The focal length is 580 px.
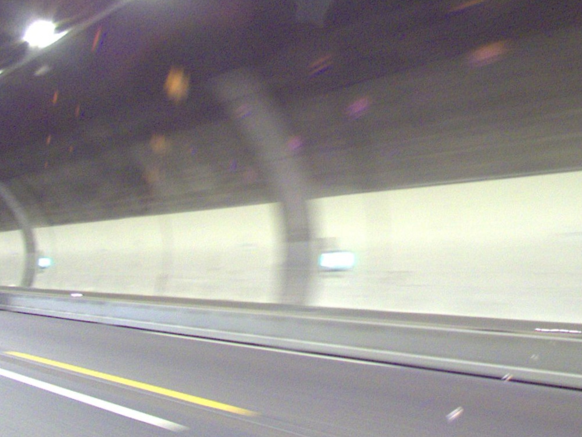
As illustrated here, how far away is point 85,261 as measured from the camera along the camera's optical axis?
86.7 feet

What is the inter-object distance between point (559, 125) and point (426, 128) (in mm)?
2914

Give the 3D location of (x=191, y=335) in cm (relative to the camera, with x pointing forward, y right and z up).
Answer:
(1096, -185, -215)

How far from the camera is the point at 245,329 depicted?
33.3ft

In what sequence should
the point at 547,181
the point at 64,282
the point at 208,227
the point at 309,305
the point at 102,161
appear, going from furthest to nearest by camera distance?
the point at 64,282
the point at 102,161
the point at 208,227
the point at 309,305
the point at 547,181

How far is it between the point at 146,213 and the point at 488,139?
14.3 m

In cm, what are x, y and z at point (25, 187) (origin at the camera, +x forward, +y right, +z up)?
(2833, -1239, 140)

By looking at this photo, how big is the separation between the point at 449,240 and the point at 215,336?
19.6ft

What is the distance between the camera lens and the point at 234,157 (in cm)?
1777

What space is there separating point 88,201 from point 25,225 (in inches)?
312

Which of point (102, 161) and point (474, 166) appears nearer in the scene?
point (474, 166)

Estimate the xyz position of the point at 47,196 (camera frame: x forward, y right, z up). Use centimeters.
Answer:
(2747, -1109, 93)

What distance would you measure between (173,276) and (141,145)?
15.2ft

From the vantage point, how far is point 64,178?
25259 millimetres

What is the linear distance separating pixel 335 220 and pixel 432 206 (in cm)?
308

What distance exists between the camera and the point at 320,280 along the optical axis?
52.8ft

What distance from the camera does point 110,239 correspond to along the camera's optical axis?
24.8m

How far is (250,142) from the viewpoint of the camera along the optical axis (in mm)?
16917

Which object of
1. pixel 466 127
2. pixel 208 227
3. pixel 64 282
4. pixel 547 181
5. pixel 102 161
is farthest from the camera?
pixel 64 282

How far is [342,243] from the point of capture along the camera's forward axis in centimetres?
1573

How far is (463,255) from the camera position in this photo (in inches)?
515

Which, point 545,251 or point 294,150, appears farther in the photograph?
point 294,150

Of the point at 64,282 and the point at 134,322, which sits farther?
the point at 64,282
